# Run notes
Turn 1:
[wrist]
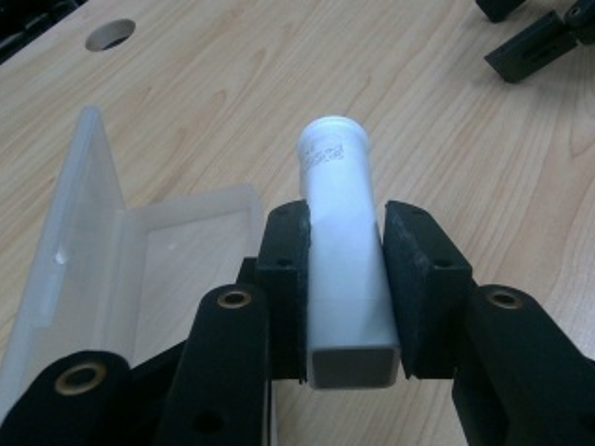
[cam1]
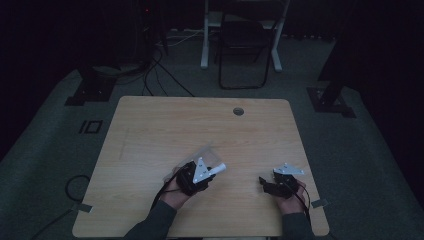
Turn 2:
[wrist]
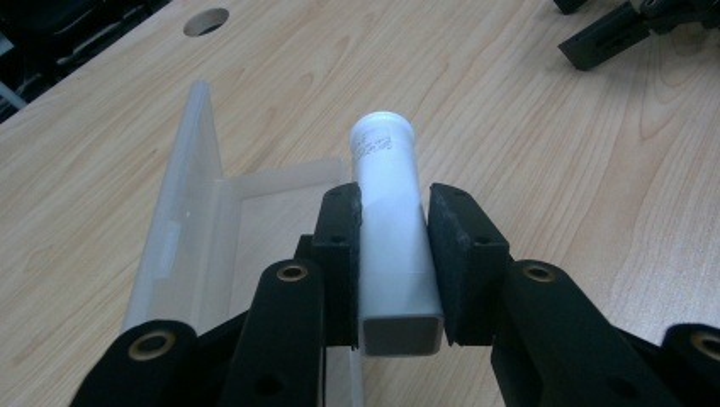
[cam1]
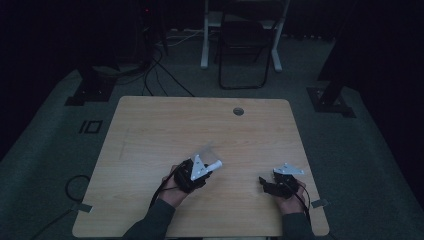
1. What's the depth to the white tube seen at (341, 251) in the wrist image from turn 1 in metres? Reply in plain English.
The white tube seen at (341, 251) in the wrist image from turn 1 sits 0.098 meters from the camera.
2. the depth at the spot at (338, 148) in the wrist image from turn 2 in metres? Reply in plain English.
In camera coordinates, the spot at (338, 148) in the wrist image from turn 2 has a depth of 0.240 meters.
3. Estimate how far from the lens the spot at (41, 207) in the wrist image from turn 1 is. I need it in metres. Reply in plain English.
The distance from the camera to the spot at (41, 207) in the wrist image from turn 1 is 0.268 meters.
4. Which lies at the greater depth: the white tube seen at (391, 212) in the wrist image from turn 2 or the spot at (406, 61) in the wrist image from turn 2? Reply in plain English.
Depth comparison of the white tube seen at (391, 212) in the wrist image from turn 2 and the spot at (406, 61) in the wrist image from turn 2: the farther is the spot at (406, 61) in the wrist image from turn 2.
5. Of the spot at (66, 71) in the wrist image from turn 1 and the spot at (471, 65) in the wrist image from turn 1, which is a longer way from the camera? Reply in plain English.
Given the spot at (66, 71) in the wrist image from turn 1 and the spot at (471, 65) in the wrist image from turn 1, the farther one from the lens is the spot at (66, 71) in the wrist image from turn 1.
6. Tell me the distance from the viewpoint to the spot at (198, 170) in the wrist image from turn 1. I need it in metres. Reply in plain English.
Looking through the camera, the spot at (198, 170) in the wrist image from turn 1 is about 0.254 meters away.
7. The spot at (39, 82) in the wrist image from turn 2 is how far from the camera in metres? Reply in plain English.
The picture puts the spot at (39, 82) in the wrist image from turn 2 at a depth of 1.331 meters.
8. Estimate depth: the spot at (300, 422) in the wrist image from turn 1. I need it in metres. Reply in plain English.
Along the camera's viewing axis, the spot at (300, 422) in the wrist image from turn 1 is 0.162 meters out.
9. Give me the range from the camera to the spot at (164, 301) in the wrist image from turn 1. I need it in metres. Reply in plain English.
The spot at (164, 301) in the wrist image from turn 1 sits 0.207 meters from the camera.
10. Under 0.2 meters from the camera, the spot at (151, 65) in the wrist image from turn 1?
no
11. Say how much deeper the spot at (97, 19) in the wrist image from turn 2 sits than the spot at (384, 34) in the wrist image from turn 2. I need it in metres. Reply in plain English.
The camera's distance to the spot at (97, 19) in the wrist image from turn 2 is greater than its distance to the spot at (384, 34) in the wrist image from turn 2 by 1.081 meters.
